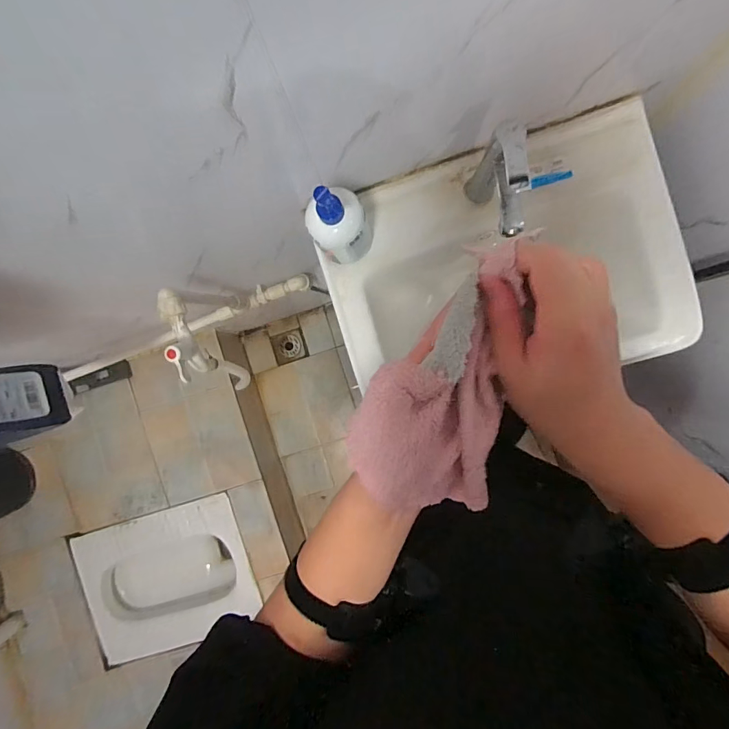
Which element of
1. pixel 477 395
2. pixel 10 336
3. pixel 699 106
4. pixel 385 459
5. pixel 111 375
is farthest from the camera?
pixel 111 375

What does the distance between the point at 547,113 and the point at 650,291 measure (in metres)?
0.28

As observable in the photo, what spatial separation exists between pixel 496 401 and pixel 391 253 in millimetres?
406

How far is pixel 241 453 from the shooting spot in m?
1.26

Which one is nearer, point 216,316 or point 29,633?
point 216,316

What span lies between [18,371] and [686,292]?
917mm

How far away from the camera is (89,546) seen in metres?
1.30

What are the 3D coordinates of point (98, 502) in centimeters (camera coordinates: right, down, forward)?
(-80.2, 41.6, 128.6)

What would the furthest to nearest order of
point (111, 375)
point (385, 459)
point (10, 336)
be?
point (111, 375), point (10, 336), point (385, 459)

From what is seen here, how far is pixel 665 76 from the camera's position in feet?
1.90

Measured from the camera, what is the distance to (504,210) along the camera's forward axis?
0.51 m

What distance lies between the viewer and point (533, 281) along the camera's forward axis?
0.24 meters

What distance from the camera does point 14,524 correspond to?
1.29 m

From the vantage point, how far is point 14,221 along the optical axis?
53.7cm

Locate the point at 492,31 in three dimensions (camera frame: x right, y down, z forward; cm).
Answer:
(11.7, -30.5, 39.0)

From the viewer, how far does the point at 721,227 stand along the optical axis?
0.62 m

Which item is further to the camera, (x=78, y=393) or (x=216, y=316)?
(x=78, y=393)

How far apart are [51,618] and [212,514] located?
0.59 m

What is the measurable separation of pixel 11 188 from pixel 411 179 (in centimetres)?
50.5

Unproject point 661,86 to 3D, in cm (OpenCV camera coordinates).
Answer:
(41.1, -38.4, 58.9)

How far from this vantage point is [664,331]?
60.8 centimetres

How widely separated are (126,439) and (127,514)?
0.737 feet

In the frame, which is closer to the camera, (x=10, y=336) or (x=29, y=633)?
(x=10, y=336)
